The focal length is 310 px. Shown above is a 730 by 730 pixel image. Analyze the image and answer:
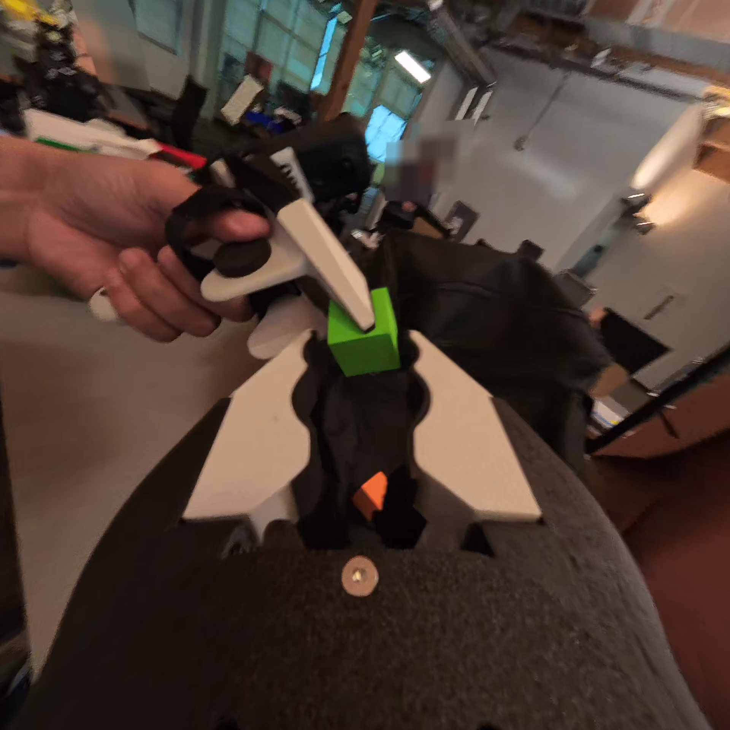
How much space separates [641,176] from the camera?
3.607 m

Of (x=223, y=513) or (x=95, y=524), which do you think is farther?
(x=95, y=524)

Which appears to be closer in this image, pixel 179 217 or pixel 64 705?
pixel 64 705

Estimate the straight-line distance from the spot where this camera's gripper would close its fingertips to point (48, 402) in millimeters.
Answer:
290

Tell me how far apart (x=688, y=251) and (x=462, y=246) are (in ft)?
22.872

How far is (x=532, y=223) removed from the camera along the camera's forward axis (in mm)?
4164

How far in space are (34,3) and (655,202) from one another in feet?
24.779

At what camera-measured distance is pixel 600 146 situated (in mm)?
3569

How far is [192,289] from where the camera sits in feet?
0.549

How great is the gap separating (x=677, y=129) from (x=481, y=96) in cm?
231.0

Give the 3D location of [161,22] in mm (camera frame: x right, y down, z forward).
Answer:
(-2775, -4676, 4183)

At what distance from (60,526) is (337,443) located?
0.199 meters

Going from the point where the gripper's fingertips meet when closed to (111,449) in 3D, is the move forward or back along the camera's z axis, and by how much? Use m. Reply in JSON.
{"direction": "forward", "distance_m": 0.101}

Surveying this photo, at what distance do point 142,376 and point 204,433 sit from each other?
11.70 inches

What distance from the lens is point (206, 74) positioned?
4.616 metres

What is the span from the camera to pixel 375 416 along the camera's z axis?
32.9 cm

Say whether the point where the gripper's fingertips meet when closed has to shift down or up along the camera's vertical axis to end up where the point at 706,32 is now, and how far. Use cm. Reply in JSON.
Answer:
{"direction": "up", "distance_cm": 207.9}

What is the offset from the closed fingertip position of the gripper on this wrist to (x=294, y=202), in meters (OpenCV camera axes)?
(-0.029, -0.054, -0.022)

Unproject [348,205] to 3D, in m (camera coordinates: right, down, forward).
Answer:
(-0.210, -1.971, 3.794)

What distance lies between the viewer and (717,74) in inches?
95.83

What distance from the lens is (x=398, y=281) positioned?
13.12 inches

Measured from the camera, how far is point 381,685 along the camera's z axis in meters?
0.039

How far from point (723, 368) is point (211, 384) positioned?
1.494m

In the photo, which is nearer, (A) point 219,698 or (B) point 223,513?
(A) point 219,698

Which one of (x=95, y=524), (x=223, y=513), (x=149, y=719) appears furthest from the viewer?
(x=95, y=524)

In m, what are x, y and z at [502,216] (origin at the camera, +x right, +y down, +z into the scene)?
(1.971, -2.130, 4.393)

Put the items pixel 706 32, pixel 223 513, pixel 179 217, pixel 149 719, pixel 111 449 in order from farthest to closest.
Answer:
1. pixel 706 32
2. pixel 111 449
3. pixel 179 217
4. pixel 223 513
5. pixel 149 719
